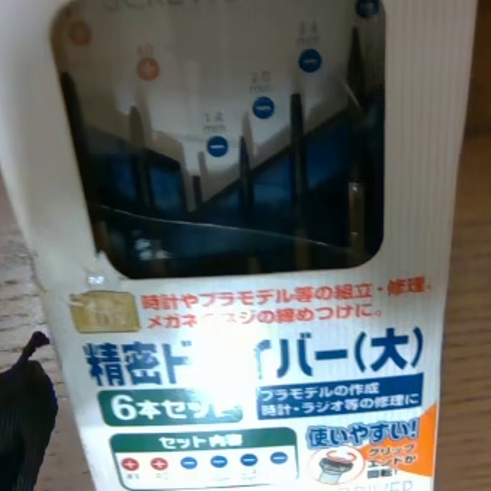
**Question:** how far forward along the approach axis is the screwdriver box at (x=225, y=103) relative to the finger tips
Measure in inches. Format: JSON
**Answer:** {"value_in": 0.2}

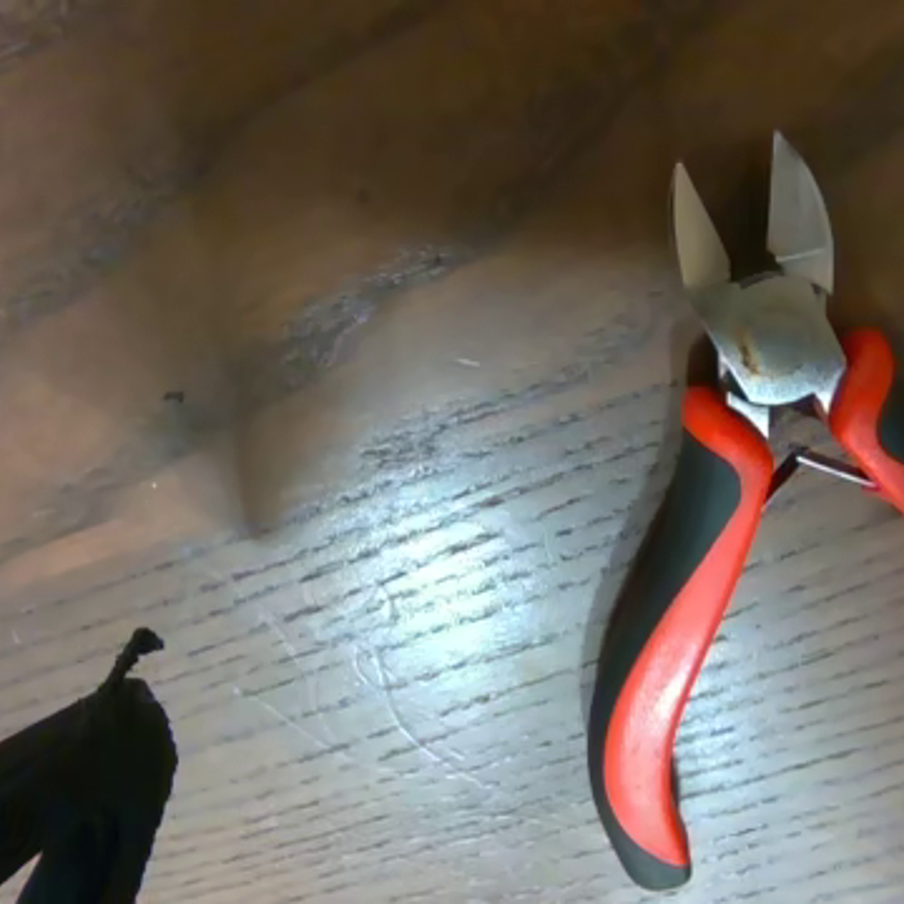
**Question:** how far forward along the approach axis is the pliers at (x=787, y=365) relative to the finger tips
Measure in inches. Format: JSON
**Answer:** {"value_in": 0.6}

